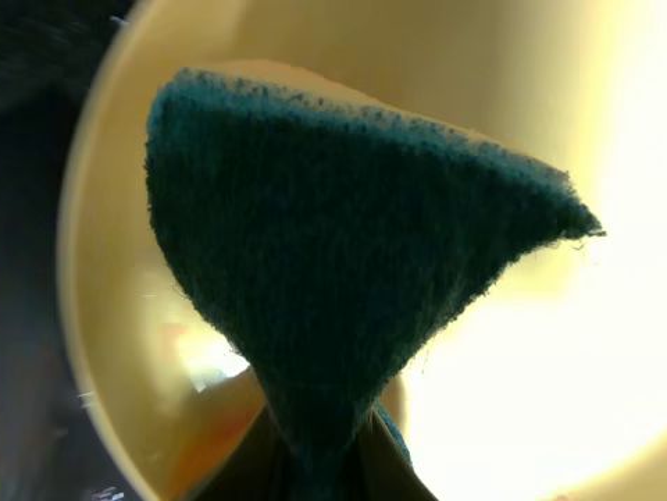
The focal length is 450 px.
<question>If you measured straight from the spot at x=634, y=247 to the spot at x=574, y=468 with a ruler, what would you get? (in centimeters)</question>
<answer>About 6.7cm</answer>
<question>Measure the spot at x=587, y=181 to the spot at x=639, y=84, straight line. (in centimeters)</question>
<answer>About 2.5cm</answer>
<question>I'd like to know the distance between the spot at x=67, y=144 and the pinched teal sponge at pixel x=327, y=251. (in centimeters)</question>
<answer>About 6.9cm</answer>
